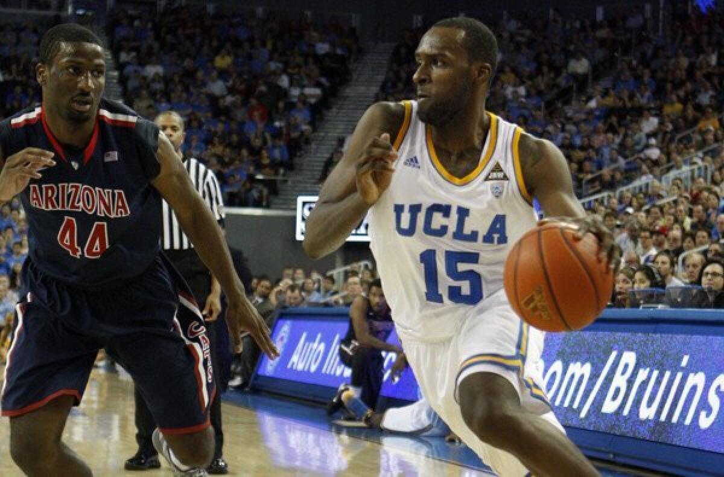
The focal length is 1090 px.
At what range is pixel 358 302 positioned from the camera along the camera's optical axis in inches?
380

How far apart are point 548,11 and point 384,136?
25415mm

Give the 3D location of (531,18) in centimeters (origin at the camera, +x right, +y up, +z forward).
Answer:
(428, 556, 2759)

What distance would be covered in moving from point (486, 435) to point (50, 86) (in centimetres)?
202

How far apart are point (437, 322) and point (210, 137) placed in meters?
19.8

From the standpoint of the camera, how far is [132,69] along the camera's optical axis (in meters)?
24.7

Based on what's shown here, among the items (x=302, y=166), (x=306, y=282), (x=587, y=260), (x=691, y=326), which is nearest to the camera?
(x=587, y=260)

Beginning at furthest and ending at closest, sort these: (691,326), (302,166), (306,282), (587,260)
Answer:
(302,166), (306,282), (691,326), (587,260)

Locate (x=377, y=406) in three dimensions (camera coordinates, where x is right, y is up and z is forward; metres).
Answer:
(0.14, -1.49, 9.71)

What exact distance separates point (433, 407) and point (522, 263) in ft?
2.66

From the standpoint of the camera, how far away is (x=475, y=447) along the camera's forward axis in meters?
3.92

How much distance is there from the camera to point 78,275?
4.07 metres

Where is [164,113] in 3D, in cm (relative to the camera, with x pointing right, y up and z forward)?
(-116, 73, 639)

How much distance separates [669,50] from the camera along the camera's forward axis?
2302 cm

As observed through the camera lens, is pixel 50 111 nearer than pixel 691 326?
Yes

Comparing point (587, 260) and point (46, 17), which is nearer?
point (587, 260)

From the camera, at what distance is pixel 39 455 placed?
12.8ft

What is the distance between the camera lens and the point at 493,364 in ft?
12.0

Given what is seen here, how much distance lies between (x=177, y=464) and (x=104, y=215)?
1.07 meters

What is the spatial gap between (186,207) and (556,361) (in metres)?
4.02

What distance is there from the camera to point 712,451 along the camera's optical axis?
237 inches

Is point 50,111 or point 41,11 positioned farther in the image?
point 41,11

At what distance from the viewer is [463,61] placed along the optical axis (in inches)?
162
